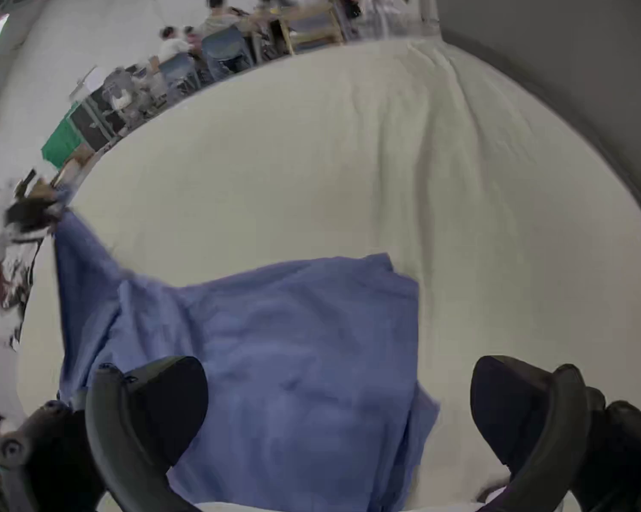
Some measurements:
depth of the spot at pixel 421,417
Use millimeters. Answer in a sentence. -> The spot at pixel 421,417 has a depth from the camera of 145 millimeters.
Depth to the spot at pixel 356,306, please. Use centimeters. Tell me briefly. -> The spot at pixel 356,306 sits 20.4 centimeters from the camera.
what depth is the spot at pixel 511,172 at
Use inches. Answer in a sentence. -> From the lens, the spot at pixel 511,172 is about 8.8 inches away.
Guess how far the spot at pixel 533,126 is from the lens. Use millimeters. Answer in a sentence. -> Relative to the camera, the spot at pixel 533,126 sits at a depth of 248 millimeters.
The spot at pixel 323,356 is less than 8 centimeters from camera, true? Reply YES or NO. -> NO
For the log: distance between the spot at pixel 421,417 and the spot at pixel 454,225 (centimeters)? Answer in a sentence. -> The spot at pixel 421,417 and the spot at pixel 454,225 sit about 17.6 centimeters from each other.
